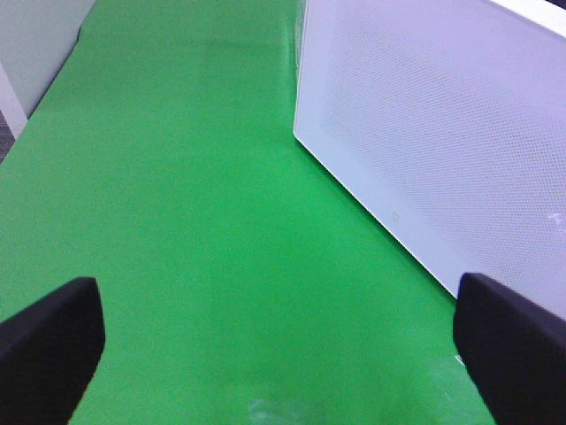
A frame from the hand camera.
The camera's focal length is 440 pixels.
Between the point at (115, 300) and the point at (40, 336), the nearer to the camera turns out to be the point at (40, 336).
Comparing how far the point at (551, 88) and the point at (122, 320) are from the camera, the farther is the point at (122, 320).
Measured from the camera, the point at (149, 312) is 376 millimeters away.
Seen from the camera, the point at (363, 76) lies at a depth of 395 millimeters.
The point at (40, 336) and the point at (551, 88) sit about 284 millimeters from each other.
The Euclidean distance from the point at (122, 320) to the point at (118, 263) measures 60 millimeters.
